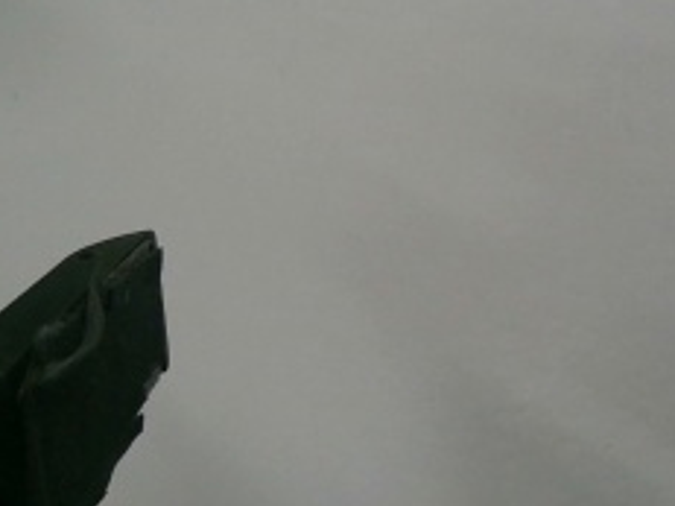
1. Range to the surface at (623, 4)? In millimeters, please. Reply in plain English.
I'd say 225 mm.
2. Distance of the surface at (103, 425) from the lens? In millimeters, please. Reply in plain English.
About 77 mm from the camera.
3. How far off is the surface at (103, 425) from the surface at (620, 223)? In millimeters, please. Reply in plain English.
Just about 163 mm.
4. How far from the surface at (317, 74) is the surface at (623, 4)? In millimeters, please. Reply in plain English.
121 mm or so.
